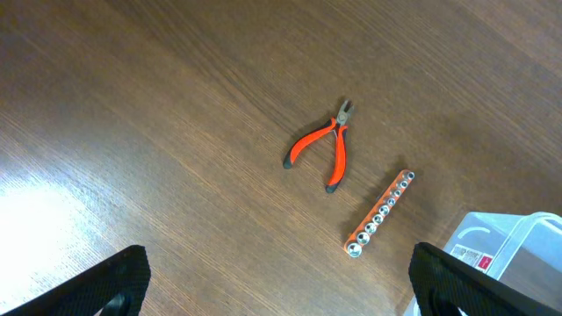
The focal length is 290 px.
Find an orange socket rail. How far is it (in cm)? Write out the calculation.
Location: (360, 238)
Opposite edges: (349, 253), (408, 170)
Size in pixels = √((408 − 349)² + (253 − 170)²) = 102 px
True size ≈ 11.9 cm
Depth = focal length × true size ÷ size in pixels = 290 × 11.9 ÷ 102 = 33.8 cm
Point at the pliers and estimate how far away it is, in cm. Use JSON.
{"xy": [335, 125], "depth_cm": 34.2}
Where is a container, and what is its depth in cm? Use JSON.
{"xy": [507, 245], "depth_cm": 25.2}
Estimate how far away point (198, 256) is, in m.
0.335
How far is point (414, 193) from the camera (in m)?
0.345
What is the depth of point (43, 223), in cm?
33.4
